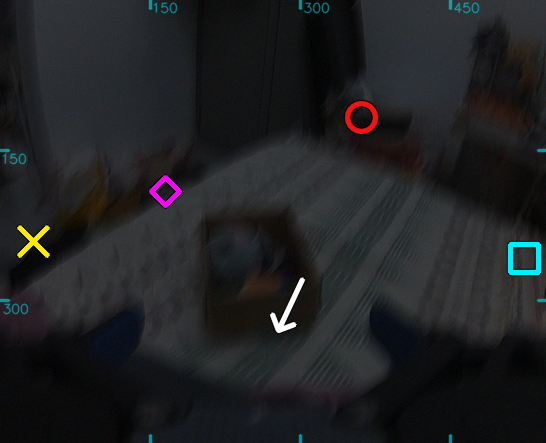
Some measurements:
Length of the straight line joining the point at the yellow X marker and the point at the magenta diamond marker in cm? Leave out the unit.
62.0

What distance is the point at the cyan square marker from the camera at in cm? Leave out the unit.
67.9

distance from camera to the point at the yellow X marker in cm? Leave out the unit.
108.8

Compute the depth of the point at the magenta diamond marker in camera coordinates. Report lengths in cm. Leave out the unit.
150.9

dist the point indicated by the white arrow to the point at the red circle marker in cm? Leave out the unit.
70.3

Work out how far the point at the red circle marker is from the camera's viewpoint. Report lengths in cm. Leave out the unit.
97.1

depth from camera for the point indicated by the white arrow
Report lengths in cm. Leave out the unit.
50.1

